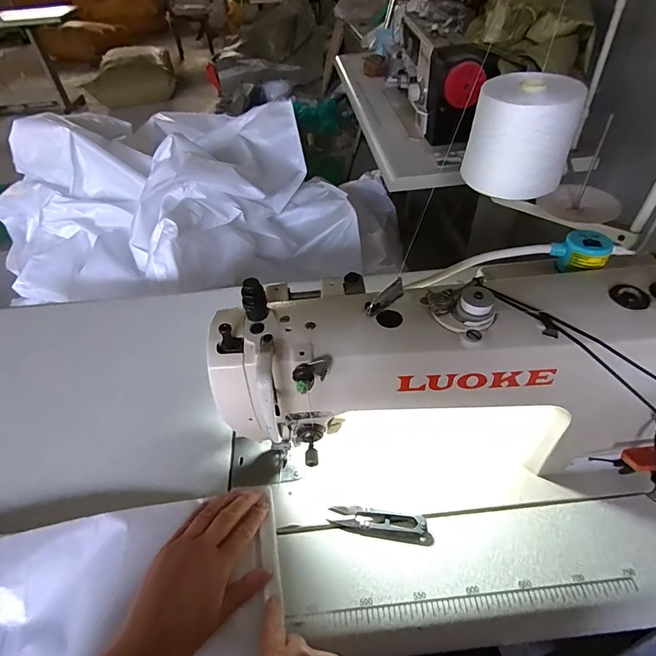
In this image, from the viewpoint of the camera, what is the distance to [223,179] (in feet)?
3.324

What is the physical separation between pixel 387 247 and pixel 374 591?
0.969 meters

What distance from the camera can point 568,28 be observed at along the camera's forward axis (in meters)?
0.882

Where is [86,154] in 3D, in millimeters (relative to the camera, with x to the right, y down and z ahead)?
(-612, -440, 1021)

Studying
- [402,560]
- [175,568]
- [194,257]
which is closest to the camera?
[175,568]

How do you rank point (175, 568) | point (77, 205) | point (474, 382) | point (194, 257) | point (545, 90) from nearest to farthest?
point (474, 382), point (175, 568), point (545, 90), point (194, 257), point (77, 205)

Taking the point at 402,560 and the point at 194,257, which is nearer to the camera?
the point at 402,560

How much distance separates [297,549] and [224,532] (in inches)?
3.04

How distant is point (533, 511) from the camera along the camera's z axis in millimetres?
433

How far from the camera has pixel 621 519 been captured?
424 millimetres

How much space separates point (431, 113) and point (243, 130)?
64.0cm

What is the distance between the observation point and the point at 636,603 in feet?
1.240

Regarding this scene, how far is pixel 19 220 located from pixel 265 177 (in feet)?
2.393

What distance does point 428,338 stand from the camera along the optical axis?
0.316m

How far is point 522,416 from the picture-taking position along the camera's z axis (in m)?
0.442

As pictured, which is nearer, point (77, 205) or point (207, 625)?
point (207, 625)

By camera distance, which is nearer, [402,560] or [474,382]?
[474,382]

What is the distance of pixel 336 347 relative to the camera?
31.6 cm

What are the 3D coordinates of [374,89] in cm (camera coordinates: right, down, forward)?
(18.6, -95.1, 160.7)

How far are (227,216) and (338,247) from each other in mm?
307

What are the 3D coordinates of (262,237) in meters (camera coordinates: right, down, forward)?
(-0.186, -0.258, 1.143)

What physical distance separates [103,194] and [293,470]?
97.3 cm

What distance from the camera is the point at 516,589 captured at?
0.384 m
